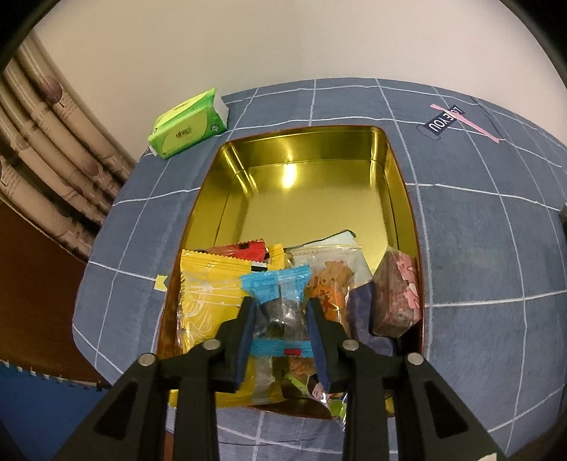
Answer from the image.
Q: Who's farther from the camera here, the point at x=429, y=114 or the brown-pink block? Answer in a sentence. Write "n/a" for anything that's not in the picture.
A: Ranking the point at x=429, y=114 and the brown-pink block by depth, the farther comes out as the point at x=429, y=114.
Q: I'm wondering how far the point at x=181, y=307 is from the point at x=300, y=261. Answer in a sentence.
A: The distance of the point at x=300, y=261 from the point at x=181, y=307 is about 9.2 cm.
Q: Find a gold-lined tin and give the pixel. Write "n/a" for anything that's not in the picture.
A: x=308, y=156
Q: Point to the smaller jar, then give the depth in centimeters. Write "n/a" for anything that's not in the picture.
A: n/a
